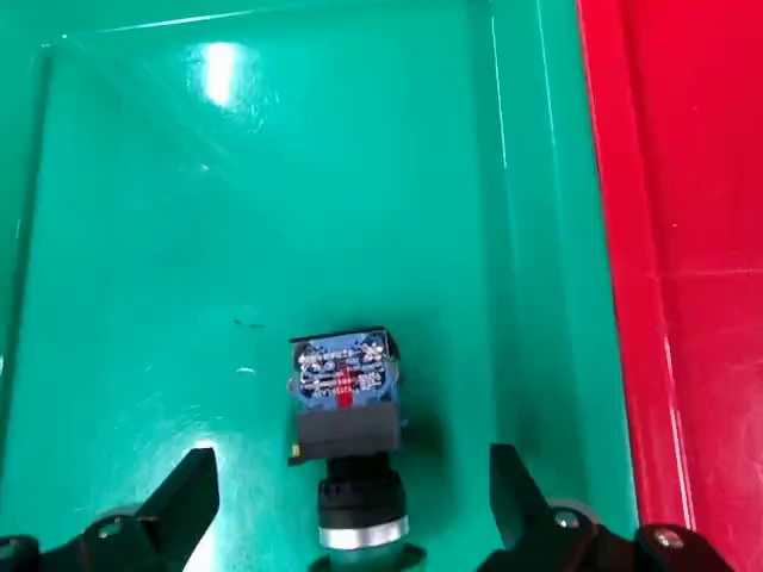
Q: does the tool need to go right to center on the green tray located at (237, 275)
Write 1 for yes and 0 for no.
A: 0
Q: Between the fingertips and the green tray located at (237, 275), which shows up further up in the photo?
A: The green tray located at (237, 275).
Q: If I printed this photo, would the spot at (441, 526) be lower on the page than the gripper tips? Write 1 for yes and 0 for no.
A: 1.
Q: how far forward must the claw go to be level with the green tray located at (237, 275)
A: Roughly 0.043m.
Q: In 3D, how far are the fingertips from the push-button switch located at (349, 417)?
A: Roughly 0.016m.
